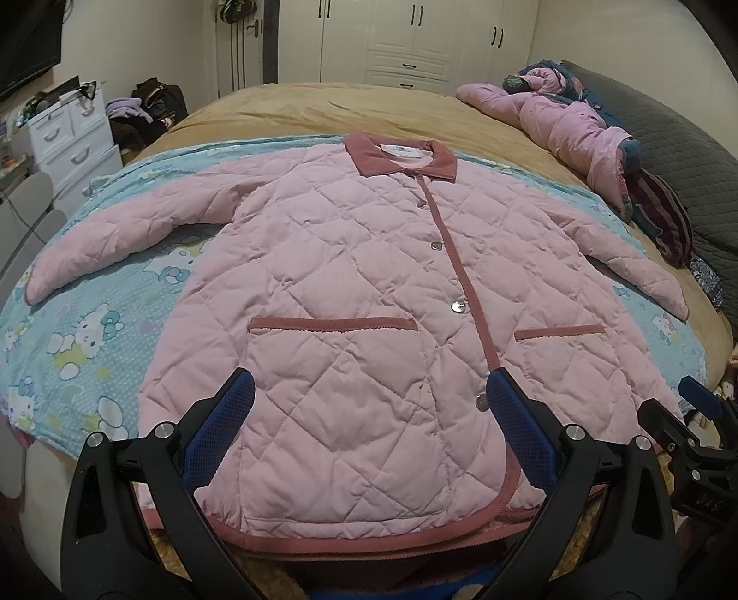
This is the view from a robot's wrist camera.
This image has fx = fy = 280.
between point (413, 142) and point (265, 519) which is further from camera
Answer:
point (413, 142)
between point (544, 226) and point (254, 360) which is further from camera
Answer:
point (544, 226)
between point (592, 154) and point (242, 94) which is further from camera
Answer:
point (242, 94)
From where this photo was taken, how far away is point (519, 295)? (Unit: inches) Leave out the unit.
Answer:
11.2
